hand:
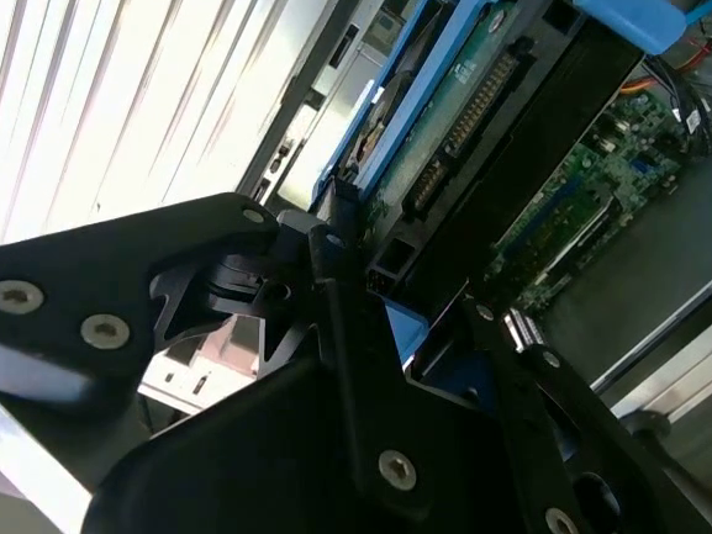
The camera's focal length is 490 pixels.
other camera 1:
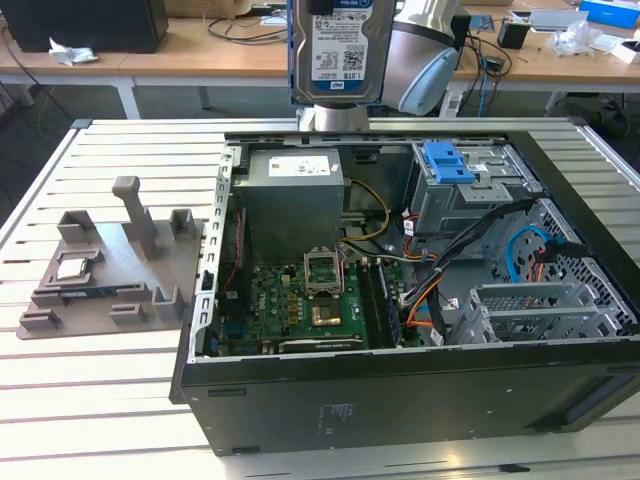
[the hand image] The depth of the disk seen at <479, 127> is 4 in.
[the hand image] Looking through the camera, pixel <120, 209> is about 21 in away.
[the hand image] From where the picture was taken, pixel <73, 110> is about 19 in away.
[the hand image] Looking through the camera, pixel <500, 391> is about 4 in away.
